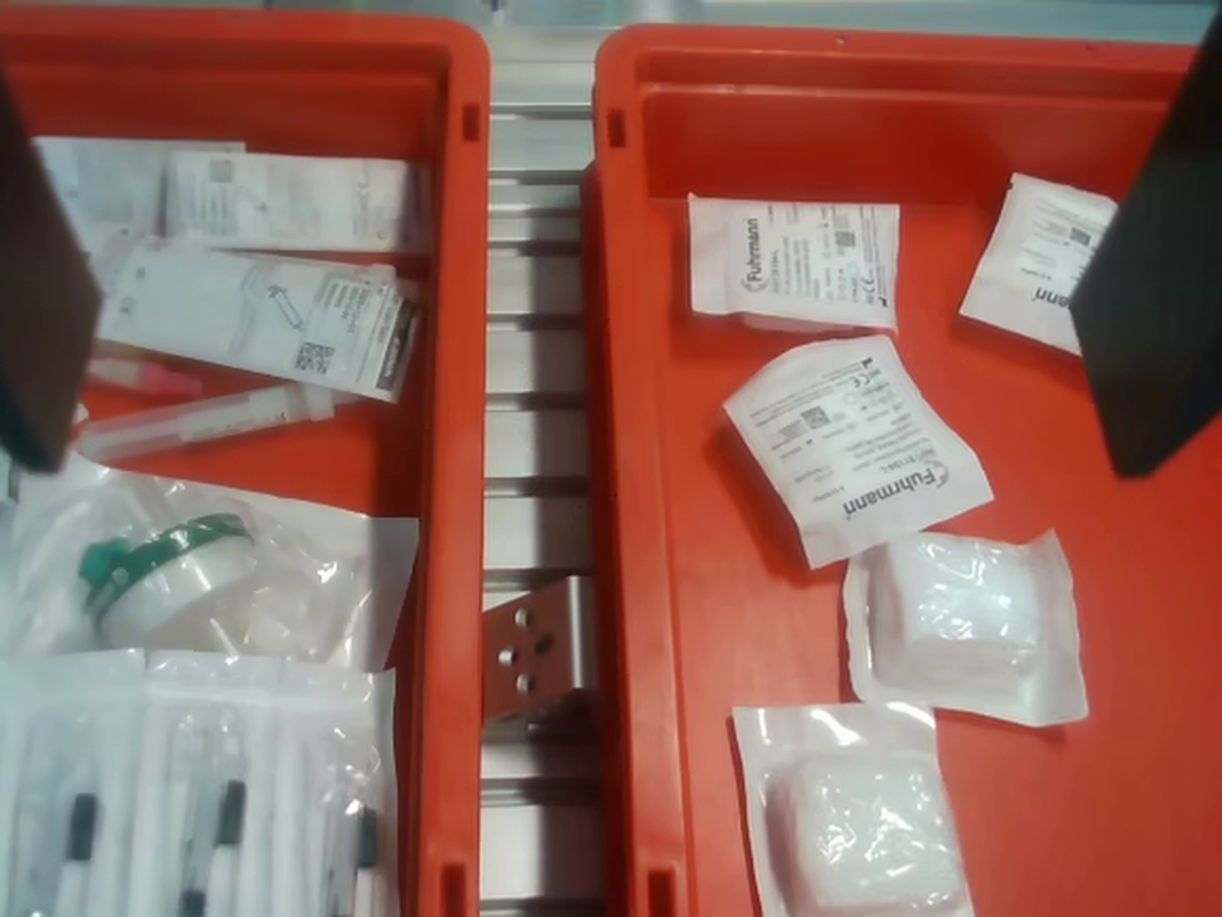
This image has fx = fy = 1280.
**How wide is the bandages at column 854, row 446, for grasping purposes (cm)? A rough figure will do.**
The physical width of the bandages at column 854, row 446 comes out to 7 centimeters.

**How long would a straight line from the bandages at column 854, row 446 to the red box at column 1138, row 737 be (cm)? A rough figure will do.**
The real-world distance between the bandages at column 854, row 446 and the red box at column 1138, row 737 is approximately 14 centimeters.

